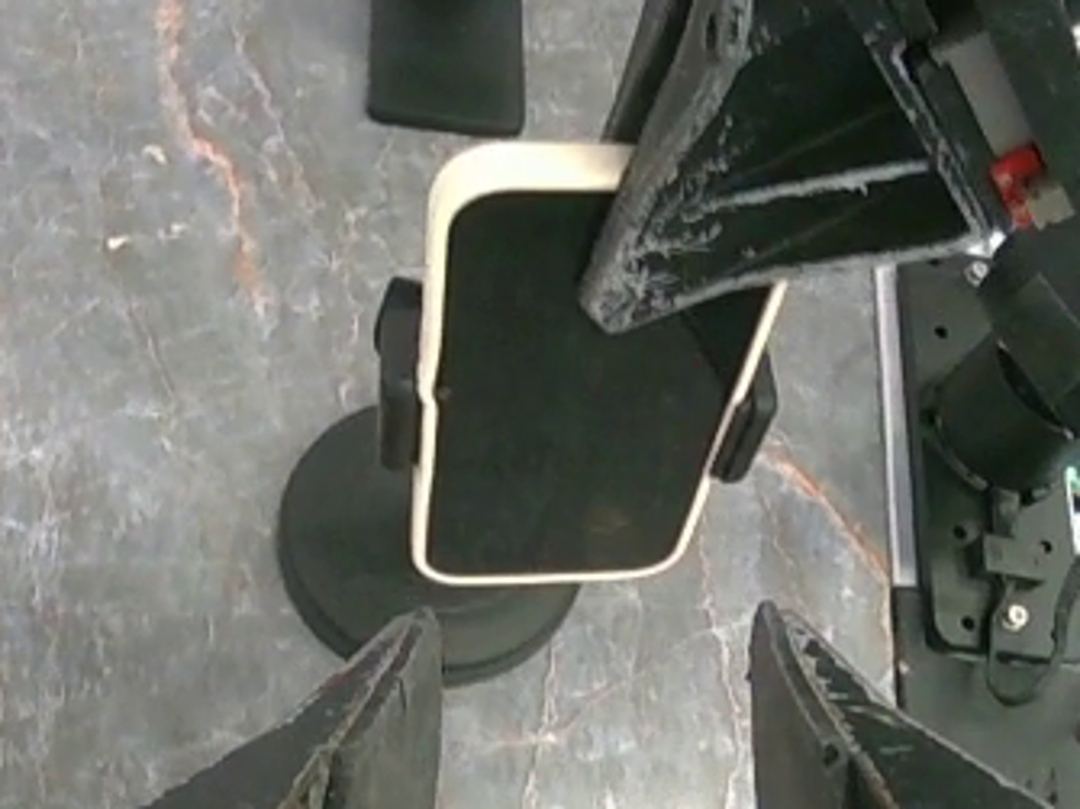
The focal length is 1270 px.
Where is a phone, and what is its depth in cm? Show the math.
Location: (572, 436)
Edge pixels: (421, 361), (756, 373)
Size in the image = √((756 − 421)² + (373 − 361)²) = 335 px
Actual size ≈ 7.8 cm
Depth = focal length × actual size / size in the image = 1270 × 7.8 / 335 = 29.6 cm
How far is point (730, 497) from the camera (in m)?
0.513
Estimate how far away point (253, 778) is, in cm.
9.3
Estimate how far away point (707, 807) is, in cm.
45.2
